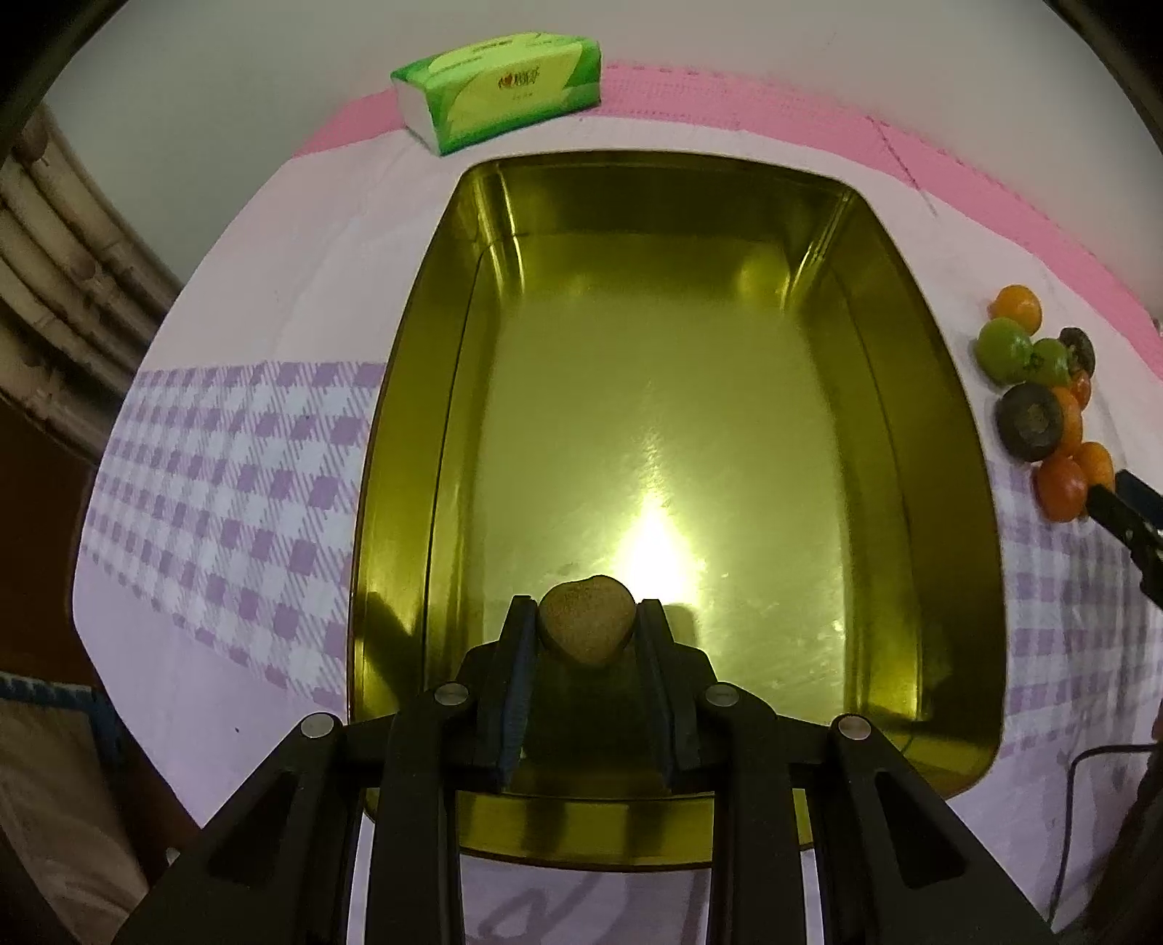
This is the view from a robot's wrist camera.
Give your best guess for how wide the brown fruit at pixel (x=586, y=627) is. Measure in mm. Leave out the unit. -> 24
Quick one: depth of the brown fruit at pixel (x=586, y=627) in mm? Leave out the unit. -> 111
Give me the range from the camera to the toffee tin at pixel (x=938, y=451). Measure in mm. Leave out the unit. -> 116
